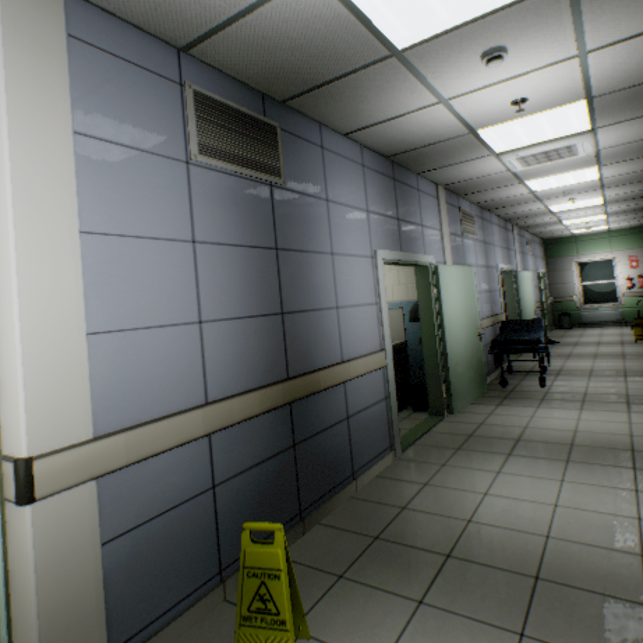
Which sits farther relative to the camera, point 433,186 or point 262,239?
point 433,186

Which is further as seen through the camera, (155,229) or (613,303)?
(613,303)

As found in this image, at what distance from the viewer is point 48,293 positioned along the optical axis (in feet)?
6.14

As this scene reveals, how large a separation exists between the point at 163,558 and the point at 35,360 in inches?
49.5

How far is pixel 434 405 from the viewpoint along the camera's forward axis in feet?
20.6

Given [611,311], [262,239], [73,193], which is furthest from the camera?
[611,311]

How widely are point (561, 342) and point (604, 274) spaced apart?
16.5 ft

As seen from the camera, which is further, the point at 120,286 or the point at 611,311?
the point at 611,311

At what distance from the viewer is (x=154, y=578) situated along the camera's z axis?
233 cm

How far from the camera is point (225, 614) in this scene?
2.59m

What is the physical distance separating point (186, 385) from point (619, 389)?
6.89 metres

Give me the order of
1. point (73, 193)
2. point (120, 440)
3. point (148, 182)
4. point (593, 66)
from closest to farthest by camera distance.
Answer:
point (73, 193) < point (120, 440) < point (148, 182) < point (593, 66)

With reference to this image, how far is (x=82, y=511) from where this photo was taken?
199 cm

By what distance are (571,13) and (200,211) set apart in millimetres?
2586

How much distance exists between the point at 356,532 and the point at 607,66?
3997mm

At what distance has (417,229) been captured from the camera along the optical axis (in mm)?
5893

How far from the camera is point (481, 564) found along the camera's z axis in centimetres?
292

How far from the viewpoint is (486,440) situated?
5204 millimetres

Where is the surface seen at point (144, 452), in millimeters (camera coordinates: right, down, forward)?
(-892, 647, 2239)

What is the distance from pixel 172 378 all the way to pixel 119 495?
0.62 meters

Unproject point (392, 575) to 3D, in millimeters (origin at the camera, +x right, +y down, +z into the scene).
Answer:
(415, 1513, 2857)

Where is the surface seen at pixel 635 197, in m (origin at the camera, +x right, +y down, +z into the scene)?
(6.49, -2.62, 9.53)

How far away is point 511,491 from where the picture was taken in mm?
3883
